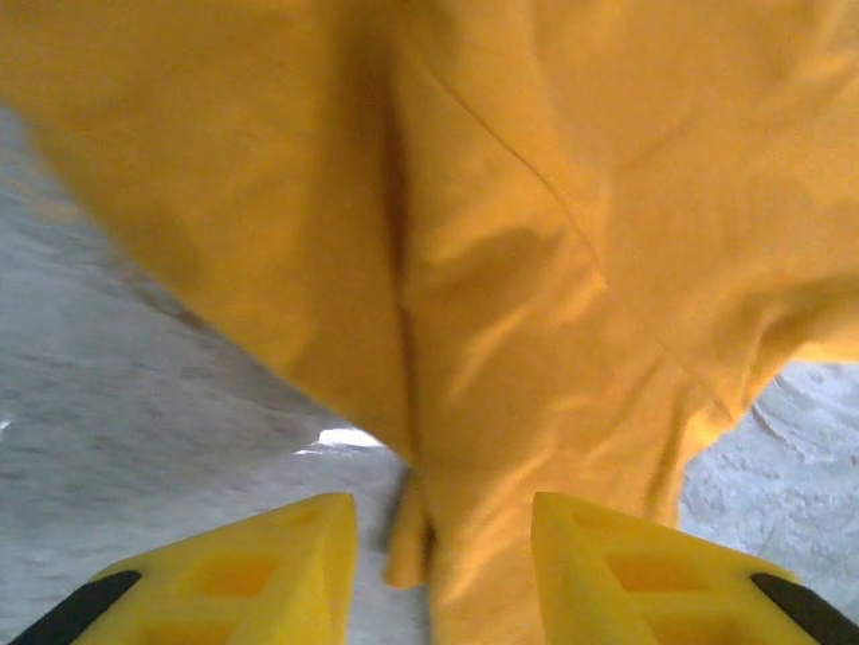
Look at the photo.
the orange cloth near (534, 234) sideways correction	right: 1.6 centimeters
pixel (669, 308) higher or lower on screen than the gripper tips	higher
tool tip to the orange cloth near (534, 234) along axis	2.4 centimeters
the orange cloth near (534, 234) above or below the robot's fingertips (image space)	above
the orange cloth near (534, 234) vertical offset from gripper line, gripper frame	up: 4.5 centimeters
